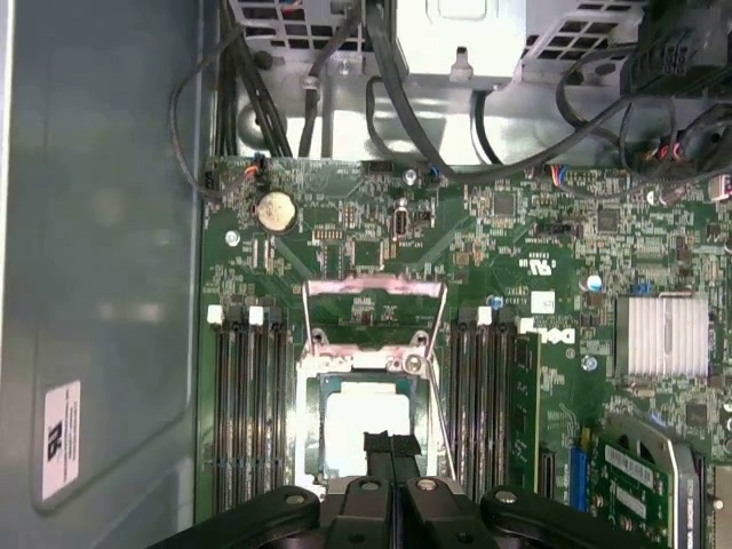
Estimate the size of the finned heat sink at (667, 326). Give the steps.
True size: about 4.1 cm
Edges: (666, 374), (668, 297)
Size in the image = sqrt((668 - 666)^2 + (374 - 297)^2) = 77 px
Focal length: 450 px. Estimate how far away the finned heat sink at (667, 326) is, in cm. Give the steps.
Depth = focal length * true size / size in the image = 450 * 4.1 / 77 = 24.0 cm
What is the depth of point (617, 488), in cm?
20.8
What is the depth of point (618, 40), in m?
0.233
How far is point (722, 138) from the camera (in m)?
0.249
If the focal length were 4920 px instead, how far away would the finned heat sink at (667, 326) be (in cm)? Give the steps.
Depth = focal length * true size / size in the image = 4920 * 4.1 / 77 = 262.0 cm
